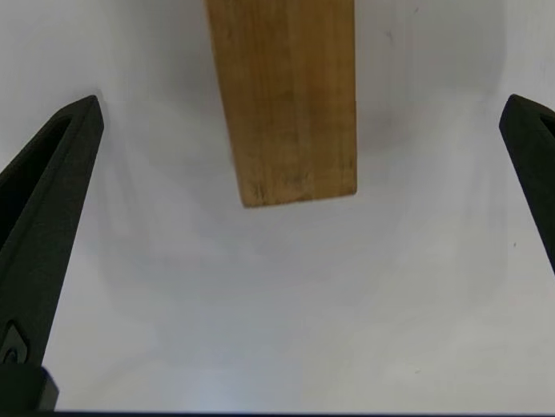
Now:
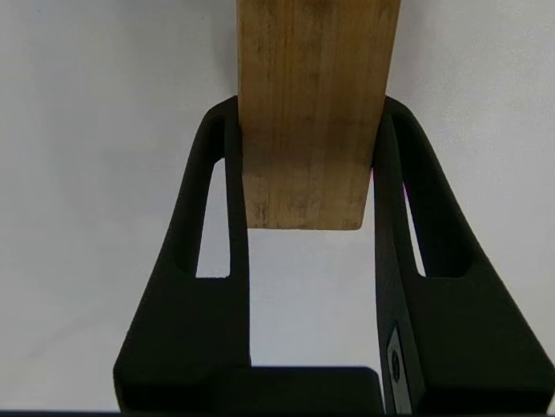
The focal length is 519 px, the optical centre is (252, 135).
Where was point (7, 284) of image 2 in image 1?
out of view
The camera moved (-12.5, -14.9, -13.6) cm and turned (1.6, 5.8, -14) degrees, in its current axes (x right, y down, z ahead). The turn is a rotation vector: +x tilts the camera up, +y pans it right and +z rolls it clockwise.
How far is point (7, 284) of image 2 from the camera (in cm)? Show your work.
Match in image 1: out of view, so can't triangulate
Depth by eye ≈ 23.4 cm
